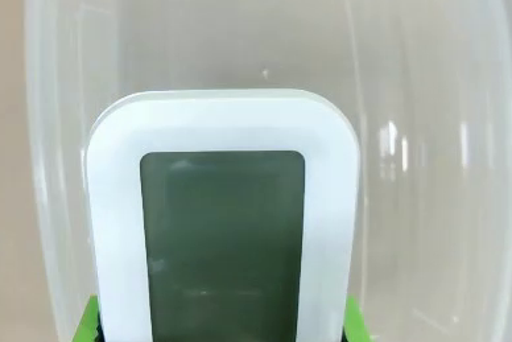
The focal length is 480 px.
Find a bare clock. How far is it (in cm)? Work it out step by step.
Location: (223, 244)
Edge pixels: (99, 283), (346, 283)
Size in pixels = 346 - 99 = 247 px
Real size ≈ 6.0 cm
Depth = focal length × real size / size in pixels = 480 × 6.0 / 247 = 11.7 cm
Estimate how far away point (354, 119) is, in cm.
28.2
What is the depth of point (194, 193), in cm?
10.7
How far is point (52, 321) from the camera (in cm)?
31.9
